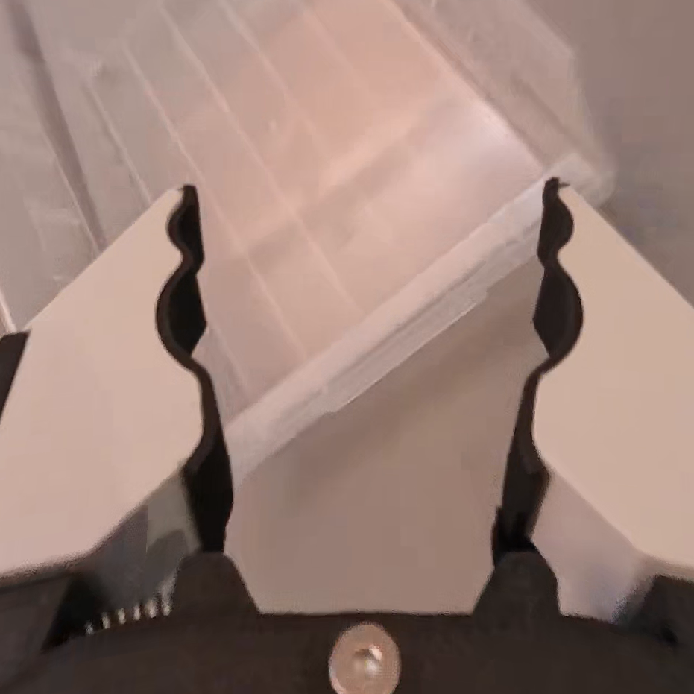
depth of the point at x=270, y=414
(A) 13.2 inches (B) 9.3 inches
(B)
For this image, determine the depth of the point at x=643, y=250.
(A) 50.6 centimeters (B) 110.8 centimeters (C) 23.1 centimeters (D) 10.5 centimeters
(C)
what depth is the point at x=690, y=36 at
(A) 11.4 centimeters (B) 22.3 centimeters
(B)
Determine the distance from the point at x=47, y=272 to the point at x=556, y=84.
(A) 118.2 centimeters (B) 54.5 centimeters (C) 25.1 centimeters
(C)
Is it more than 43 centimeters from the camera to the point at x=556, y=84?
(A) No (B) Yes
(A)
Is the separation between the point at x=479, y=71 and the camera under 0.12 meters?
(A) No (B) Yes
(A)
